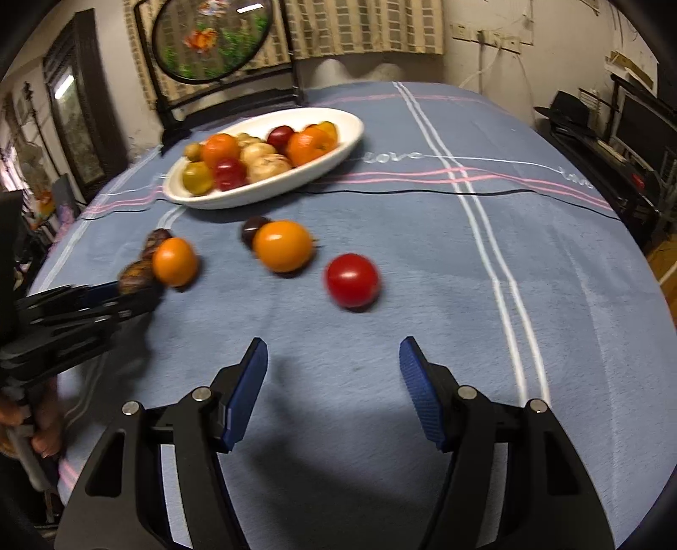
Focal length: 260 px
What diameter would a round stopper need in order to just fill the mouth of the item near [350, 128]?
241 mm
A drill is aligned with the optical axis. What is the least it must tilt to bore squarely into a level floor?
39°
